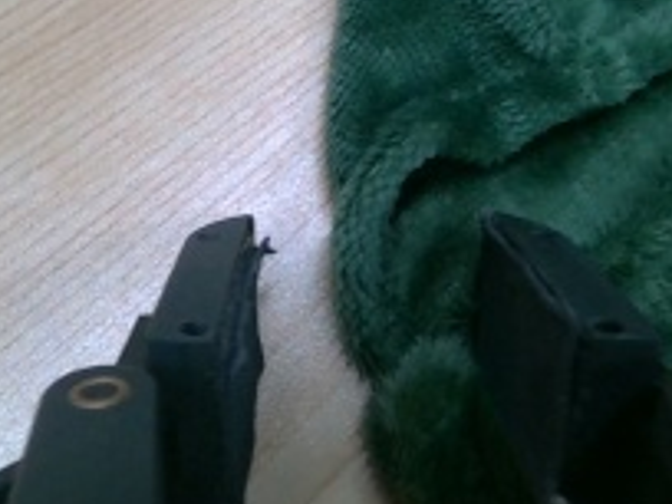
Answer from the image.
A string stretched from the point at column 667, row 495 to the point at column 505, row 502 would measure 2.3 centimetres.
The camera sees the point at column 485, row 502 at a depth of 8.6 centimetres.
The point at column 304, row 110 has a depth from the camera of 12.1 centimetres.
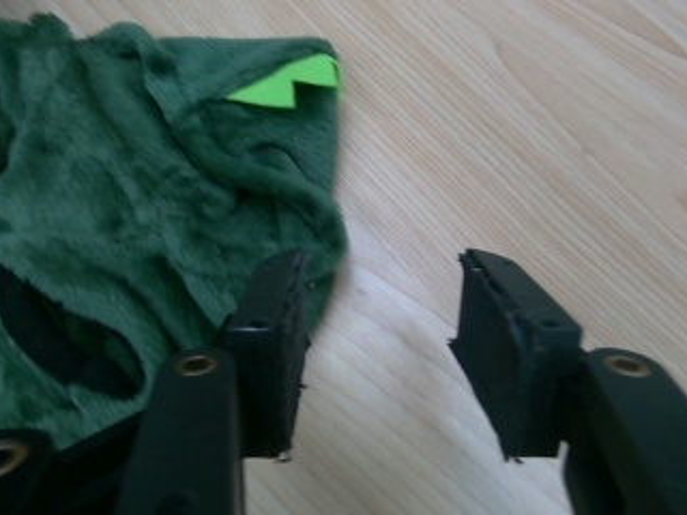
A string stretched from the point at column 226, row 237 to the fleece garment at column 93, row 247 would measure 4.0 centimetres.
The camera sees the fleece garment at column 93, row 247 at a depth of 14.1 centimetres.
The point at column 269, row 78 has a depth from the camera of 16.1 centimetres.
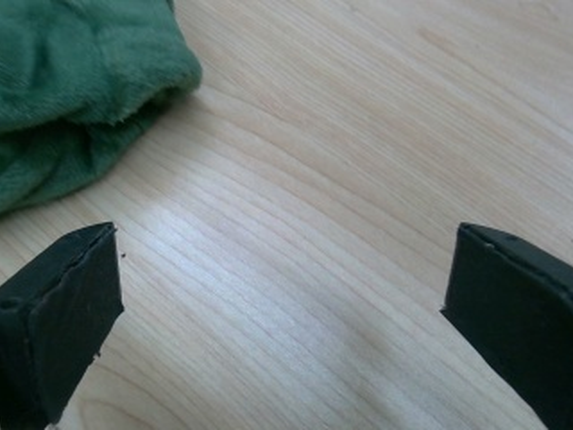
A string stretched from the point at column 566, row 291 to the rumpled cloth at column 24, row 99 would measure 14.4 centimetres.
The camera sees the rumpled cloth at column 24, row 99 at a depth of 11.4 centimetres.
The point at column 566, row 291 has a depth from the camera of 6.7 centimetres.
